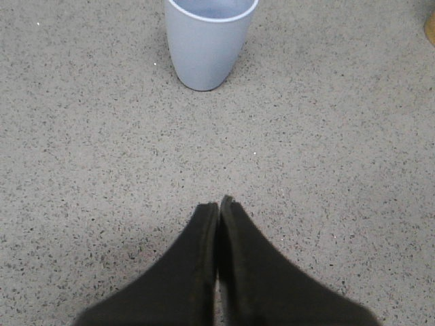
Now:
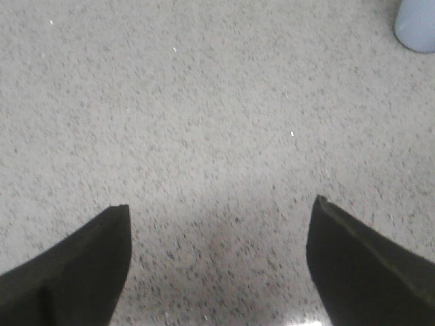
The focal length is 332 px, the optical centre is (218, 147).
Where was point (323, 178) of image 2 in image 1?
[279, 196]
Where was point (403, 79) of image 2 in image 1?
[356, 115]
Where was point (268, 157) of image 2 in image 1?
[231, 172]
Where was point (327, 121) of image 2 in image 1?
[287, 145]
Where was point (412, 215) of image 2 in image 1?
[353, 235]
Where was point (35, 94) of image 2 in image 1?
[14, 90]
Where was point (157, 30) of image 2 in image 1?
[140, 44]
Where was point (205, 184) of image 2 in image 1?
[171, 191]
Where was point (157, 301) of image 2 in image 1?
hidden
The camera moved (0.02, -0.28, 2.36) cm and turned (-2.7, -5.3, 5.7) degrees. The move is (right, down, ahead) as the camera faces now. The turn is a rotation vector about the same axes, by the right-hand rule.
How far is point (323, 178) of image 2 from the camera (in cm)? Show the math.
Match in image 1: (279, 196)
Lens distortion: small
Without the rotation = (279, 196) rotated by (2.7, 5.3, -5.7) degrees = (315, 173)
Disparity in x = 315 - 323 = -8 px, too small to triangulate
Depth by eye ≈ 27.8 cm
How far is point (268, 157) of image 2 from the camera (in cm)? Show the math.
Match in image 1: (231, 172)
Lens distortion: small
Without the rotation = (231, 172) rotated by (2.7, 5.3, -5.7) degrees = (264, 154)
Disparity in x = 264 - 268 = -4 px, too small to triangulate
Depth by eye ≈ 28.6 cm
